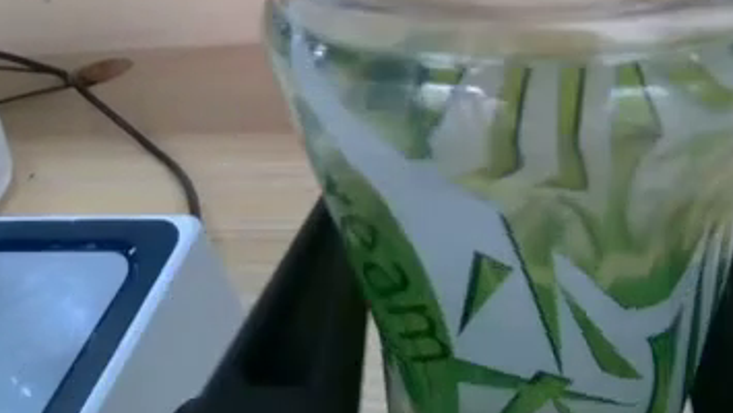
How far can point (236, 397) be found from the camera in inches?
3.24

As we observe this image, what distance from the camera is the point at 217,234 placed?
1.131ft

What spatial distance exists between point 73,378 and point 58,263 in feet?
0.163

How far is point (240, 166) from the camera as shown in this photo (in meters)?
0.387

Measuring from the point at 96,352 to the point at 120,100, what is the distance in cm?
34.5

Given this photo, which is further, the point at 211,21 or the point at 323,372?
the point at 211,21

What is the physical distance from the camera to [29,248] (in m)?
0.230

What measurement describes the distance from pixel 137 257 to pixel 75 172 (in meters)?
0.239

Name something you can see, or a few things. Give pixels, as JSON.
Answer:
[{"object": "bottle", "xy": [546, 312]}]

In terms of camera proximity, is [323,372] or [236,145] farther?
[236,145]

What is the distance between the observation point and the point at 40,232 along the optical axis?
9.11 inches

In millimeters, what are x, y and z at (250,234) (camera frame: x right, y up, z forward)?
(-54, -14, 338)

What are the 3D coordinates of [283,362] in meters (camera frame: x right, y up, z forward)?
(-0.010, -0.020, 0.089)

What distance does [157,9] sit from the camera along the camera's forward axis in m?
0.551

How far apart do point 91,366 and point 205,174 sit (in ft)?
0.706

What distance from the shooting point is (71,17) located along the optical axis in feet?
1.912

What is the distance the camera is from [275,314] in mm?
93
